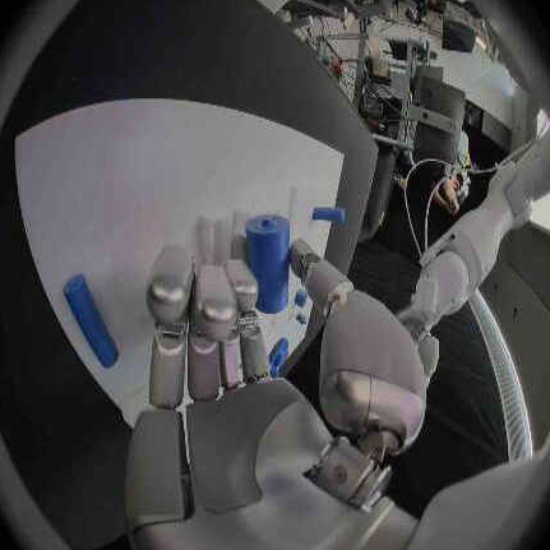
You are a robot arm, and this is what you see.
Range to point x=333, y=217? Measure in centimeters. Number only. 23.2
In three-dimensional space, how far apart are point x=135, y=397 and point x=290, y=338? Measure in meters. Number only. 0.328
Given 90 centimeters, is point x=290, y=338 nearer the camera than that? yes
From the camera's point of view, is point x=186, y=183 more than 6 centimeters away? yes
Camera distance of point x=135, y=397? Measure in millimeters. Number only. 117
